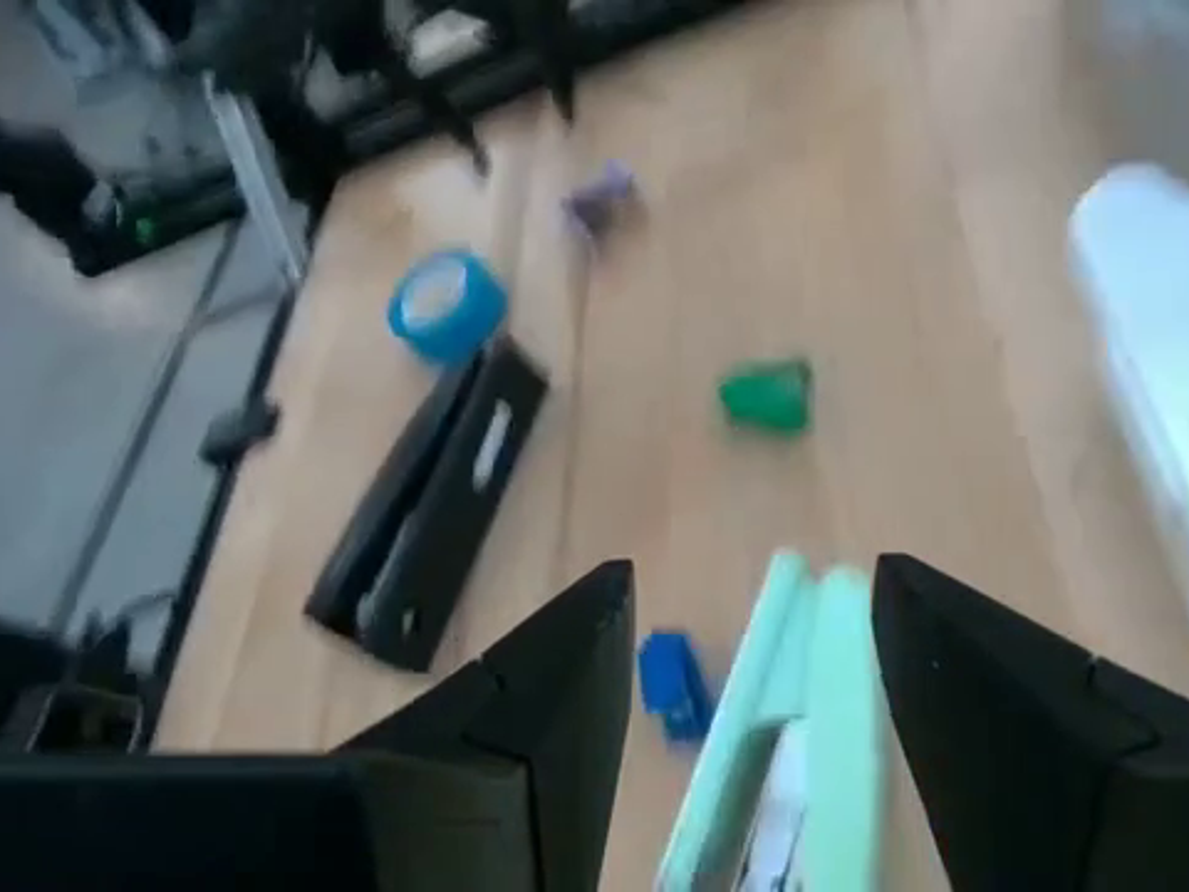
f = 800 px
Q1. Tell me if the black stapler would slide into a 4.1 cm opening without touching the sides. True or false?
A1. False

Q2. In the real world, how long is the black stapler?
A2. 15.0 cm

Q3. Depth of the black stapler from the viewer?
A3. 33.2 cm

